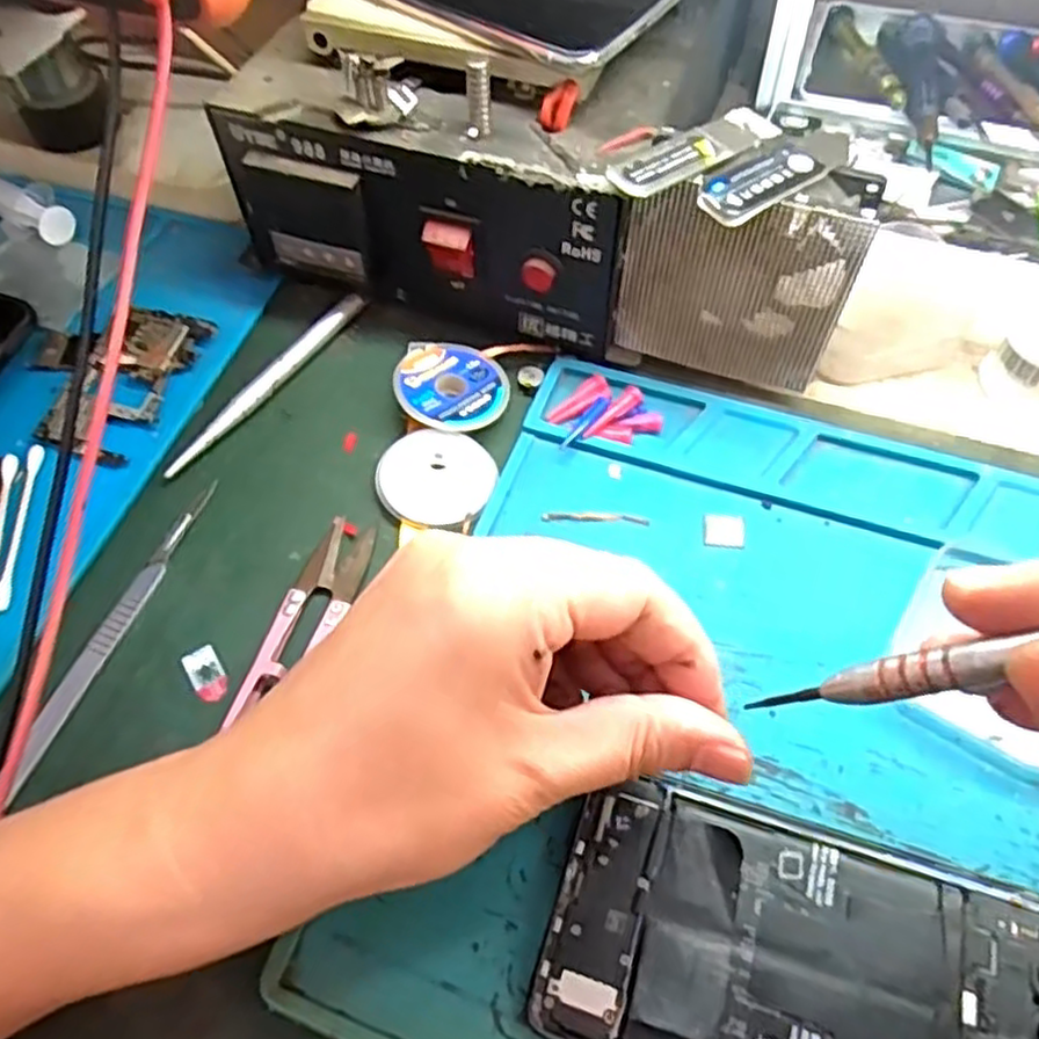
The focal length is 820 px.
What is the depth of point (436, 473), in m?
0.305
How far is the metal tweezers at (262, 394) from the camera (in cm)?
33.9
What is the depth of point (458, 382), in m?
0.325
